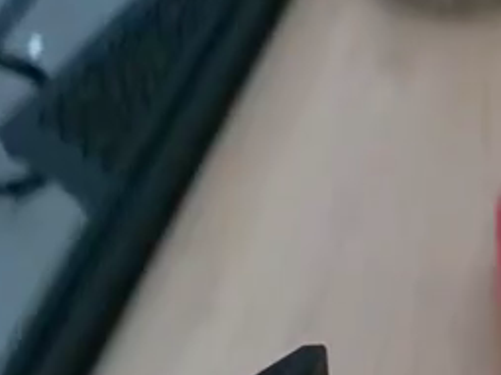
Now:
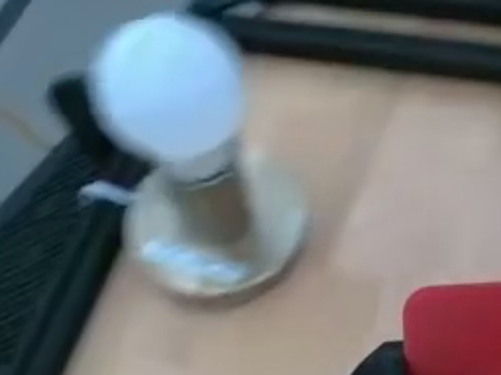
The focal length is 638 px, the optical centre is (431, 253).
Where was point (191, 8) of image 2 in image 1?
out of view
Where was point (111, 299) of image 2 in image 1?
out of view
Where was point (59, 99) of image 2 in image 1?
out of view
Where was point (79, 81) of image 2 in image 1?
out of view
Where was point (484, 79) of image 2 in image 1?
out of view
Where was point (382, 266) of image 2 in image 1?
out of view
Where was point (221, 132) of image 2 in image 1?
out of view
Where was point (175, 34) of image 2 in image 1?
out of view
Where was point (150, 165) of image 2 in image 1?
out of view
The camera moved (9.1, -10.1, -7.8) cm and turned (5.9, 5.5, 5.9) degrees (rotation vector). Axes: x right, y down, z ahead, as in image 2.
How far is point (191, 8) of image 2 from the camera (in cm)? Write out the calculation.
Match in image 1: out of view, so can't triangulate
Depth by eye ≈ 44.3 cm
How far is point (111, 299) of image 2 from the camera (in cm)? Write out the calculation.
Match in image 1: out of view, so can't triangulate
Depth by eye ≈ 35.6 cm
